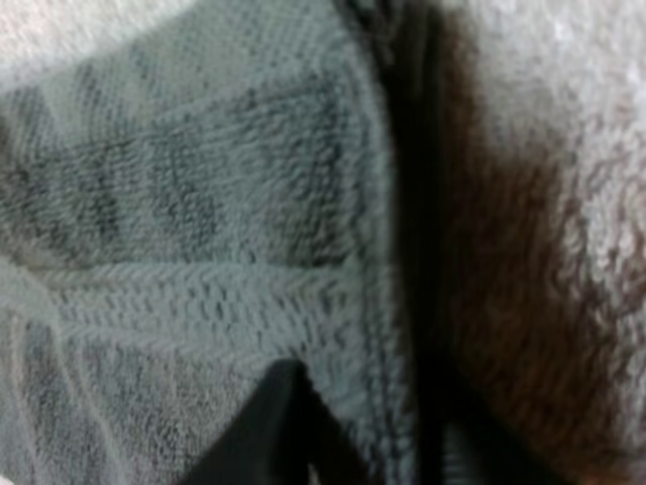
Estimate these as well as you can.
Of the spot at pixel x=153, y=381 and the spot at pixel x=600, y=446, the one in front from the camera's view is the spot at pixel x=600, y=446.
Judging by eye, the spot at pixel x=612, y=77 is 3.5 inches from the camera.
The spot at pixel x=452, y=284 has a depth from the camera of 4.4 inches.
The range from the camera to the spot at pixel x=562, y=177 is 3.8 inches.
From where the picture was taken, the spot at pixel x=367, y=449 is about 4.1 inches away.
From the viewpoint of this photo, the spot at pixel x=92, y=57 is 6.3 inches away.
